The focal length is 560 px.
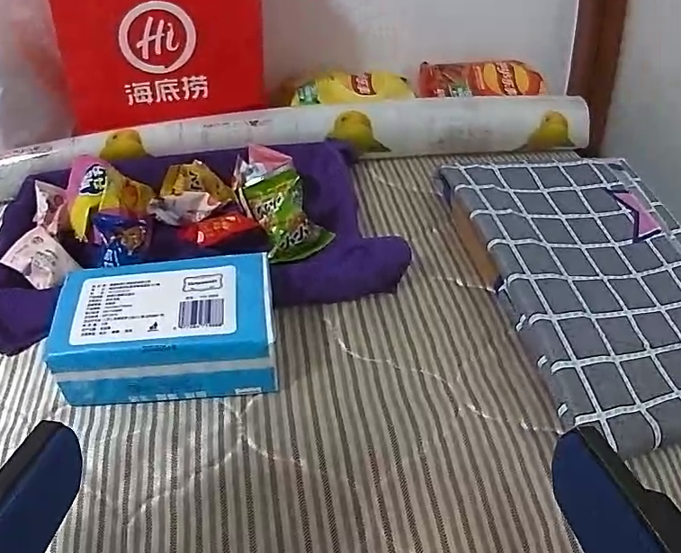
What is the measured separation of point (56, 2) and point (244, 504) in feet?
1.678

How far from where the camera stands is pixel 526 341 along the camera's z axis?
401mm

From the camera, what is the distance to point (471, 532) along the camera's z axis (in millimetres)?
298

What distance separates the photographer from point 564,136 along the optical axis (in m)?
0.614

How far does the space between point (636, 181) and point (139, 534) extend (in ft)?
1.833

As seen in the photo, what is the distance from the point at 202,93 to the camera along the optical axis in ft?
1.888

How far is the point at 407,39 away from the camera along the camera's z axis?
694 millimetres

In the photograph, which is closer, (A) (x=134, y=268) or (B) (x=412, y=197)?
(A) (x=134, y=268)

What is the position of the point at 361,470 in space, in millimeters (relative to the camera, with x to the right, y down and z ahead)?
(13, 121, 330)

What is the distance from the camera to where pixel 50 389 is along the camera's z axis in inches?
14.55

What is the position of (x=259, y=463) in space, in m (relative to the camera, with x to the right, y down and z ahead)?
(-0.050, 0.118, 0.332)

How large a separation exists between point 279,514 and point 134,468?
10.0cm

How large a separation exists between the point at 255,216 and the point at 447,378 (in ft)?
0.731

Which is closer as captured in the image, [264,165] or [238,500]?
[238,500]

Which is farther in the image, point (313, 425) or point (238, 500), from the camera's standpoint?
point (313, 425)

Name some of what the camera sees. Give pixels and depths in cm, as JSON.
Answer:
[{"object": "green bag", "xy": [281, 210], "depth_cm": 45.3}]

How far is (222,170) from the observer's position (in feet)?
1.850

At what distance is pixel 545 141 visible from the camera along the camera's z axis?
24.25 inches
